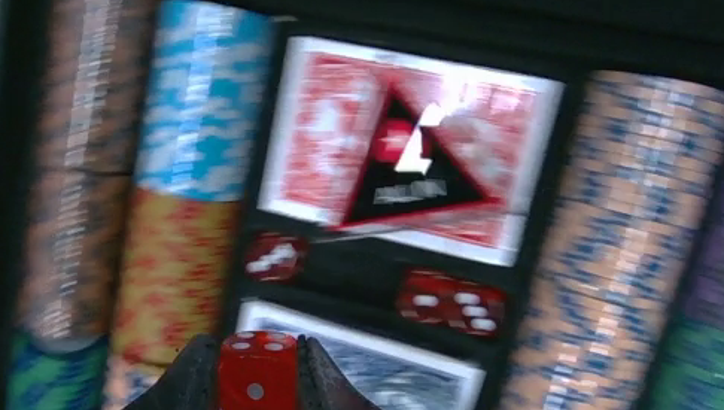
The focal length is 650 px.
Can you tell how far the point at (122, 281) is from the camera? Measure in millimetres. Answer in a sentence.
That's 241 millimeters.

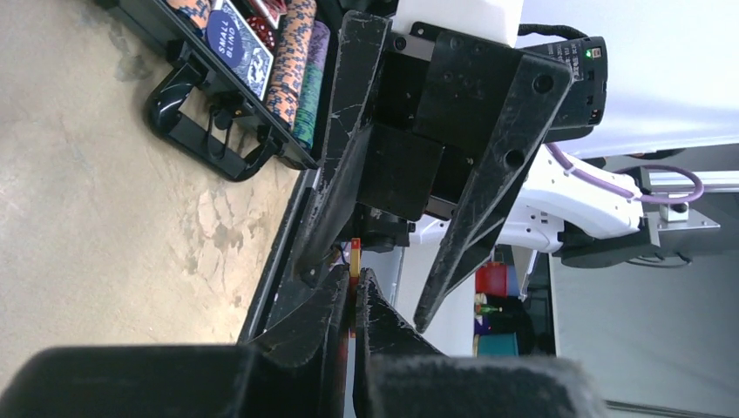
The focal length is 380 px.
Can you tell how far the point at (142, 320) is from the camera? Measure in millimetres. Answer in a sentence.
That's 289 millimeters.

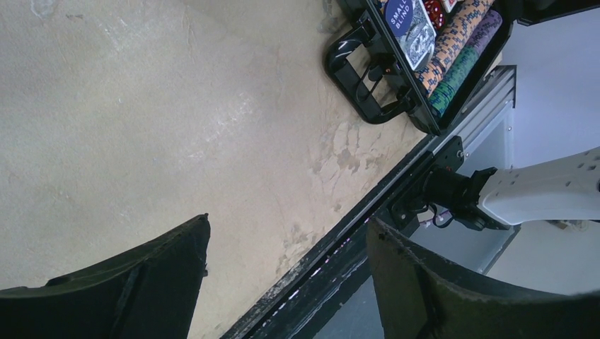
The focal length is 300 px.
Can you tell how far the point at (499, 164) is from the camera? Measure in millimetres. Answer in a sentence.
That's 708 millimeters.

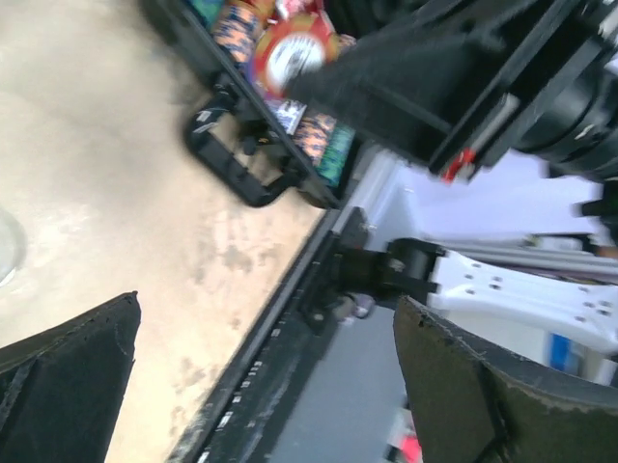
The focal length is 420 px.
Can you tell how far the point at (4, 261) is from the camera? Measure in millimetres. Answer in a sentence.
That's 255 millimeters.

